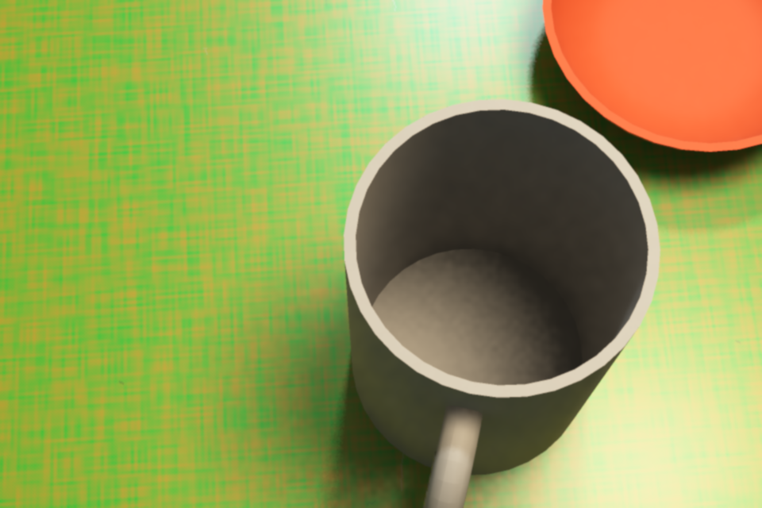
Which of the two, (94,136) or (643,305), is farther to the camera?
(94,136)

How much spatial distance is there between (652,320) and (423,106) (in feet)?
0.365

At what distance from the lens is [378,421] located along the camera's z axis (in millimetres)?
413

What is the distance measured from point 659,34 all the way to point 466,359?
14.2 centimetres

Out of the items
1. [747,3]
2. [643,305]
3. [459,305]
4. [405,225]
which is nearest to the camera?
[643,305]

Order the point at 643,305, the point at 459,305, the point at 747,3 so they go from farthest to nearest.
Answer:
the point at 747,3 → the point at 459,305 → the point at 643,305

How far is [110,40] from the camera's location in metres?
0.473

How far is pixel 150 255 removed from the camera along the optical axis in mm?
446

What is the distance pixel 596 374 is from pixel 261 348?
14.7 centimetres

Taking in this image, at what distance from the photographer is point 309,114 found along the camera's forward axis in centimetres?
46.3

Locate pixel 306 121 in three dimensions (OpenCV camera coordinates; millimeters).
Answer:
(-27, -47, 462)

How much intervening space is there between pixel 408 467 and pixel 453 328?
4.9 centimetres

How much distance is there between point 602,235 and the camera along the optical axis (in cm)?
36.9

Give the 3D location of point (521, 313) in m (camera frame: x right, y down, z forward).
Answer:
(0.047, 0.020, 0.435)

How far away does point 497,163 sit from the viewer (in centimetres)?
37.1

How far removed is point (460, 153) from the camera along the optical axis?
1.190 feet

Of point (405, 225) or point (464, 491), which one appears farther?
point (405, 225)

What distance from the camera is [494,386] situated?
0.314 metres

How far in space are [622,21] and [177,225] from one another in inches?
6.99

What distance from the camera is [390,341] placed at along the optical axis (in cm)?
31.7

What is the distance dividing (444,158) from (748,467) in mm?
153

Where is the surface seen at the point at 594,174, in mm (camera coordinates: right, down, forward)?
(58, -22, 348)
